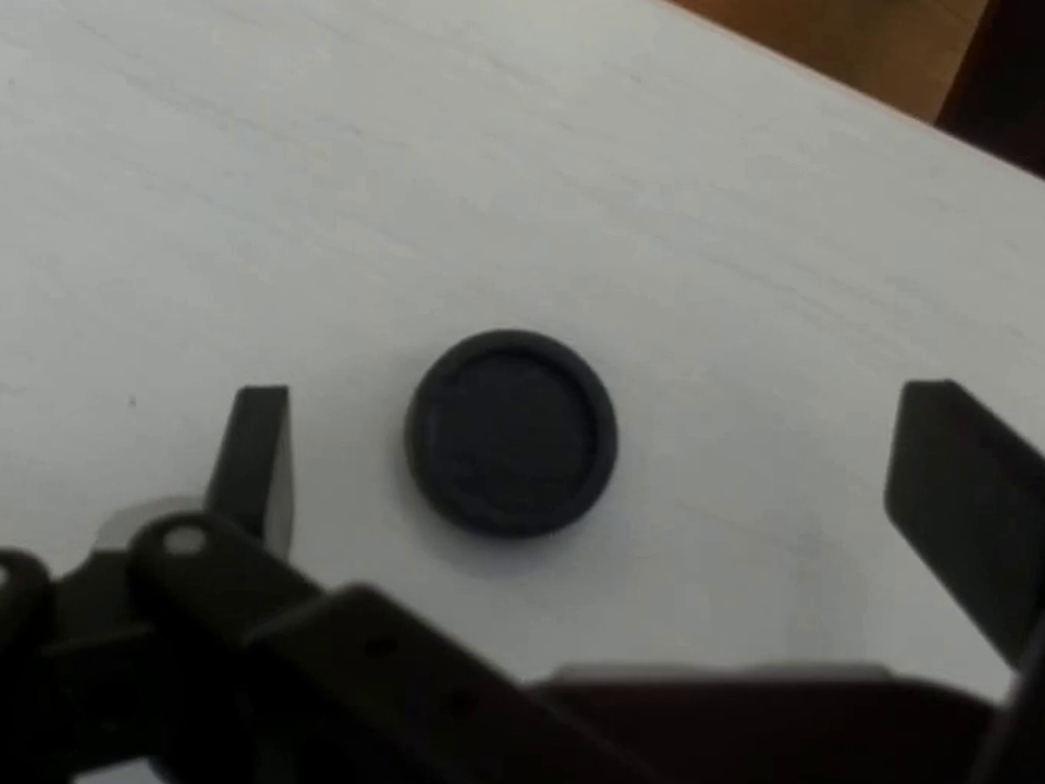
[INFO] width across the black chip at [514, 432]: 0.03 metres.
